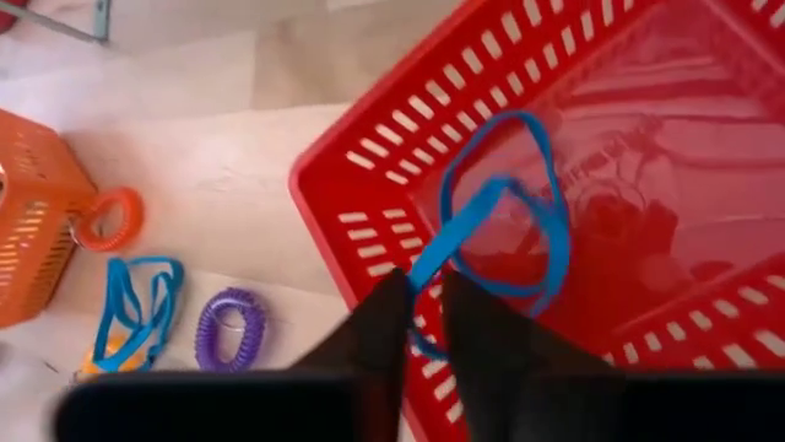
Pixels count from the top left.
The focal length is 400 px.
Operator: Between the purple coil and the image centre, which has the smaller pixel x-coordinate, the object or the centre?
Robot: The object.
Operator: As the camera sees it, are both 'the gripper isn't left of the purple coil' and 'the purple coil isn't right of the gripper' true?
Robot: Yes.
